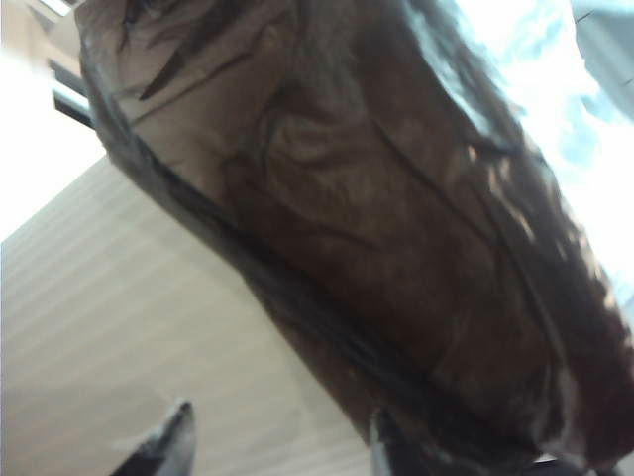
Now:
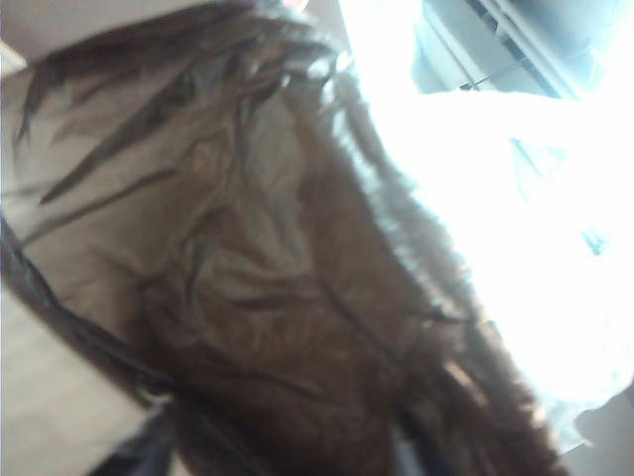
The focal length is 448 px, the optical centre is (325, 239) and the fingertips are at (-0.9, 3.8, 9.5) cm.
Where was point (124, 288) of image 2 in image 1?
[211, 167]
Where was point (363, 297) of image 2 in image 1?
[411, 135]
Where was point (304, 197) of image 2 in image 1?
[358, 50]
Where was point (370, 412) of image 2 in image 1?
[425, 257]
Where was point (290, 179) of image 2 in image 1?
[345, 37]
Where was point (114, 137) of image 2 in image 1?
[196, 35]
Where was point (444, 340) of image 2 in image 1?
[490, 173]
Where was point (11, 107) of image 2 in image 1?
[114, 24]
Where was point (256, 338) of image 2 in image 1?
[322, 196]
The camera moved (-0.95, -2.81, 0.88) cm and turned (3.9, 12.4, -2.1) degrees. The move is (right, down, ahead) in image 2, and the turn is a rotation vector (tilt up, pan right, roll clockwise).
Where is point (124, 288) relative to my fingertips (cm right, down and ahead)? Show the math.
In image 1: (211, 167)
Lens distortion: small
Without the rotation = (211, 167) rotated by (-3.9, -12.4, 2.1) degrees = (104, 187)
Shift in y = 187 − 288 = -101 px
Pixels from centre = 187 − 239 = -52 px
Depth = (focal length × move down − pixels from centre × move ahead) ÷ shift = (448 × (-2.81) − (-52) × 0.88) ÷ (-101) = (-1258.88 − (-45.76)) ÷ (-101) = -1213.12 ÷ (-101) = 12.0 cm
Right of the camera = (x − centre x) × depth ÷ focal length = (124 − 325) × 12.0 ÷ 448 = -5.4 cm
Down from the camera = (y − centre y) × depth ÷ focal length = (288 − 239) × 12.0 ÷ 448 = 1.3 cm
From the fingertips = (right, down, depth) − fingertips = (-5.4, 1.3, 12.0) − (-0.9, 3.8, 9.5) = (-4.5, -2.5, 2.5) cm
Between the fingers? no
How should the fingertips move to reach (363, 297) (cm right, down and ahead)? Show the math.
In image 1: (411, 135)
Lens distortion: small
Without the rotation = (411, 135) rotated by (-3.9, -12.4, 2.1) degrees = (316, 170)
Shift in y = 170 − 297 = -127 px
Pixels from centre = 170 − 239 = -69 px
Depth = (focal length × move down − pixels from centre × move ahead) ÷ shift = (448 × (-2.81) − (-69) × 0.88) ÷ (-127) = (-1258.88 − (-60.72)) ÷ (-127) = -1198.16 ÷ (-127) = 9.4 cm
Right of the camera = (x − centre x) × depth ÷ focal length = (363 − 325) × 9.4 ÷ 448 = 0.8 cm
Down from the camera = (y − centre y) × depth ÷ focal length = (297 − 239) × 9.4 ÷ 448 = 1.2 cm
From the fingertips = (right, down, depth) − fingertips = (0.8, 1.2, 9.4) − (-0.9, 3.8, 9.5) = (1.7, -2.6, -0.1) cm
Between the fingers? no
